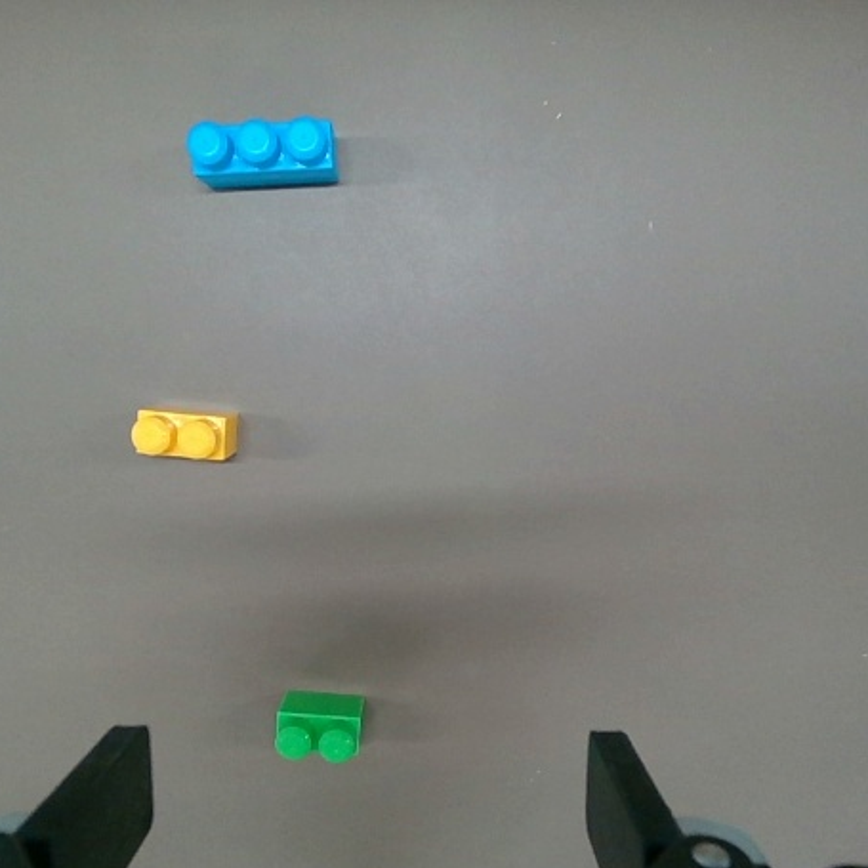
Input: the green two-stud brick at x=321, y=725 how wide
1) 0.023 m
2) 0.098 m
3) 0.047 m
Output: 3
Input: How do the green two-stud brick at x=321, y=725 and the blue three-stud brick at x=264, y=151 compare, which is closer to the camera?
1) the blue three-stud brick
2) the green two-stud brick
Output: 1
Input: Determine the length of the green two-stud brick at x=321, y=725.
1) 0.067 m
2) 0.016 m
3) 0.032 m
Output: 1
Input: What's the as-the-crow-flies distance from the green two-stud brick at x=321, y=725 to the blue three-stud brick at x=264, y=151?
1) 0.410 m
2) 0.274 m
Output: 1
